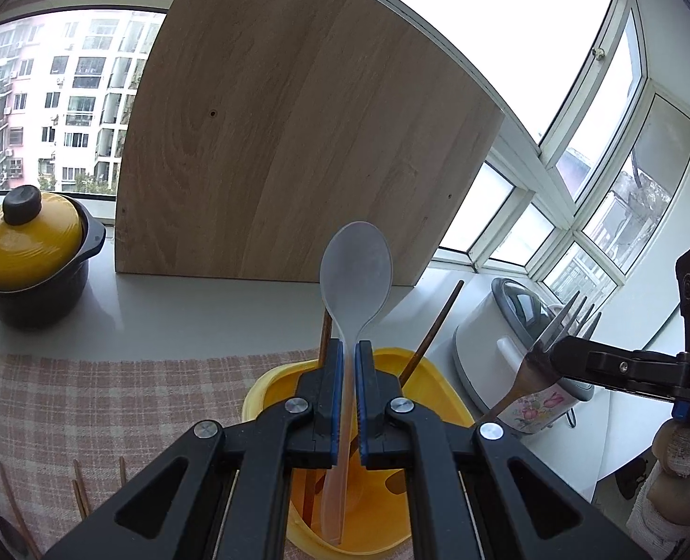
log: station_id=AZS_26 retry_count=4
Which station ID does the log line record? AZS_26
Is the separation between the spot at pixel (435, 153) and the camera under 800 mm? Reply YES or NO. YES
How far off is the yellow container at (432, 382) from whoever took this picture? Use mm. Leave out the unit. 200
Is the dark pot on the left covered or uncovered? Covered with its lid
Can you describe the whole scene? A black gripper holds a pale plastic spoon above a yellow container on a white counter, with a checked cloth underneath. A large wooden board leans at the back, with a lidded pot to the left and a white appliance to the right. A second gripper holds a fork at the right, and buildings are visible through the windows.
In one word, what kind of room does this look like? Kitchen
What's the difference between how far the spot at pixel (362, 34) is and how far the fork at (535, 371) is from the camera? Use mm. Leave out the unit. 131
